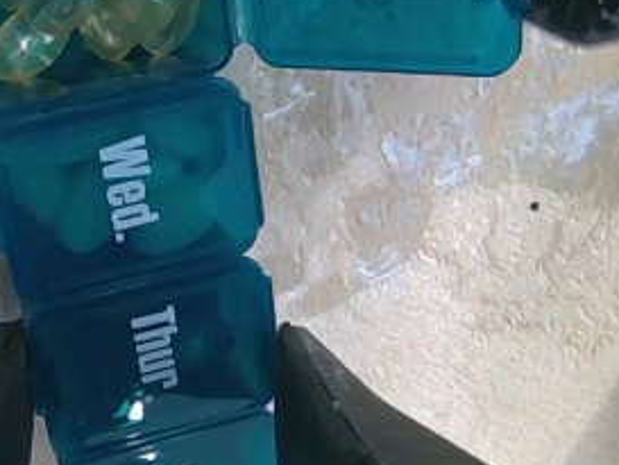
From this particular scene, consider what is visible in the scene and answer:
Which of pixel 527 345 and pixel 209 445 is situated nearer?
pixel 209 445

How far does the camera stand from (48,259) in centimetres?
12.5

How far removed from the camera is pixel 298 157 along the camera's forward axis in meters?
0.162

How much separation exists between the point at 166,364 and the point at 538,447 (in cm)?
10.7

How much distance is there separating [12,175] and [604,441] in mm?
157

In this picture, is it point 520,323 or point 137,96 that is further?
point 520,323

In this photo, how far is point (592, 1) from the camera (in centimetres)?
10.8

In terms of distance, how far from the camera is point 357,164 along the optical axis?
167mm

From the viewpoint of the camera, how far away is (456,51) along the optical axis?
110mm

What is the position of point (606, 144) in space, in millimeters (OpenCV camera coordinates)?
(58, -18, 188)

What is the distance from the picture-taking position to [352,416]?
0.103 metres

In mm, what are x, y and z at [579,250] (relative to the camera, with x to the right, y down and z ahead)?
(55, 4, 195)

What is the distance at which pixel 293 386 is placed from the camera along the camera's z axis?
0.126m

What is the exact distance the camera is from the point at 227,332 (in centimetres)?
14.0

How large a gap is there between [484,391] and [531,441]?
0.021 metres

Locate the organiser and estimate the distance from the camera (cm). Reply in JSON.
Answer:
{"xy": [123, 189], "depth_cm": 12.6}

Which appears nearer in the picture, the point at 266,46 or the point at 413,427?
the point at 413,427
